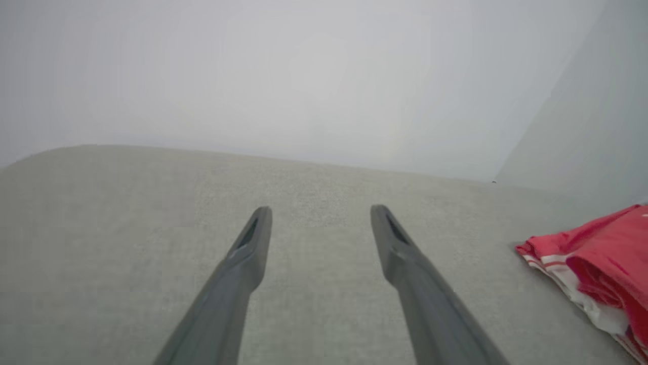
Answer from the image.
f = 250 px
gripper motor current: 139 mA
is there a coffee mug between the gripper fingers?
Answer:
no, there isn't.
Could you tell me how far apart the pale wall near (304, 75) and the spot at (135, 135) really are?
Answer:
Approximately 355 millimetres
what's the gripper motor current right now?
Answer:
the gripper motor current is 139 mA.
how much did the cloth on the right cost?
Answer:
i can't tell the price of the cloth from a photo.
Depth estimate for the pale wall near (304, 75), please.
Answer:
Approximately 483 millimetres
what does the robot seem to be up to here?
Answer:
it looks like it's getting ready to handle some fabric lying on a flat surface.
Report the depth value at the spot at (193, 107).
Answer:
Approximately 477 millimetres
